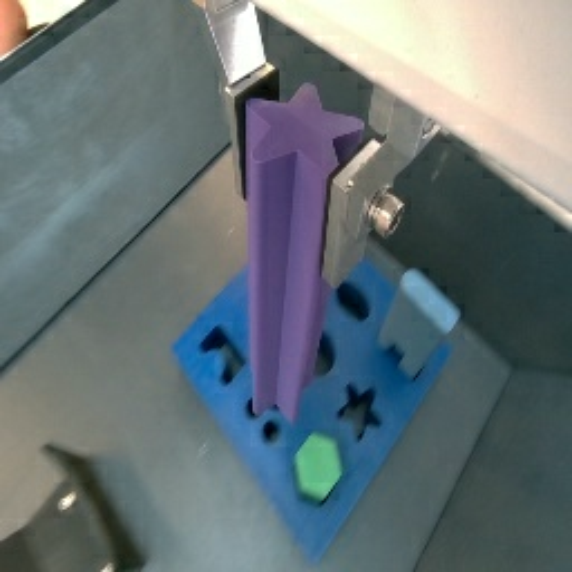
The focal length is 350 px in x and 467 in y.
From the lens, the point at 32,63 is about 0.44 m away.
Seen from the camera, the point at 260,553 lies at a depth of 0.37 m.
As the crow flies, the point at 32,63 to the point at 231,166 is 0.27 m.
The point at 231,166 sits 0.56 m from the camera.
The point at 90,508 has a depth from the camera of 0.34 m.
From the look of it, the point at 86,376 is 0.45 m from the camera.
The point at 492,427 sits 0.40 m from the camera.
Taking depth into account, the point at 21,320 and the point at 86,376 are 0.11 m apart.
